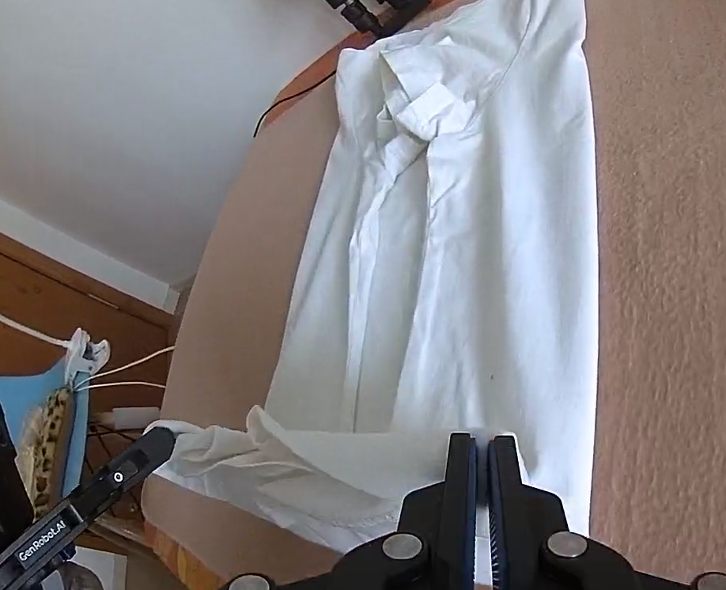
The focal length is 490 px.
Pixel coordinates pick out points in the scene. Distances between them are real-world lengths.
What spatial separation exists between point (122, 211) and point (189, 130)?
0.536 m

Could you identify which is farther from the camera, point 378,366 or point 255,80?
point 255,80

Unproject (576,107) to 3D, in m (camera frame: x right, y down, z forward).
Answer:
(0.101, -0.095, 0.212)

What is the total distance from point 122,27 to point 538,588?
2.726ft

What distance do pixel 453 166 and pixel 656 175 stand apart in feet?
0.381

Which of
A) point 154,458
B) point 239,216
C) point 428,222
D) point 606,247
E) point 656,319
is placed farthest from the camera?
point 239,216

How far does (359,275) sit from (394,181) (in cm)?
6.6

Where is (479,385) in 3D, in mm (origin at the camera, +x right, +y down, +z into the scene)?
(46, 36, 186)

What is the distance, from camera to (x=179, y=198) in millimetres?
1102

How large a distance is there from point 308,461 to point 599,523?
9.8 cm

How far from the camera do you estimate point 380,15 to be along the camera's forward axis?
472mm

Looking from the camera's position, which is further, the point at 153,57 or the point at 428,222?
the point at 153,57

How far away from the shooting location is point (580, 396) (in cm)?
15.5

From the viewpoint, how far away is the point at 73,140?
0.938m

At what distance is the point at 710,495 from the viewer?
11.3cm

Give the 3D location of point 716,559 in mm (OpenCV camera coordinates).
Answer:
(103, 80, 101)

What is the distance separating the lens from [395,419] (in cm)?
20.9

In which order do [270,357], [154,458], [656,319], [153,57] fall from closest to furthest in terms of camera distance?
[656,319] < [154,458] < [270,357] < [153,57]

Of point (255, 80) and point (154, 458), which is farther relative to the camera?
point (255, 80)

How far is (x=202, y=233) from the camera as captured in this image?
1.262 metres

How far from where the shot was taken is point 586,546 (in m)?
0.063

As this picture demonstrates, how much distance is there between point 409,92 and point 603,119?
15.2 centimetres

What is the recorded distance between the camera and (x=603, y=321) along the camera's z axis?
0.169 metres
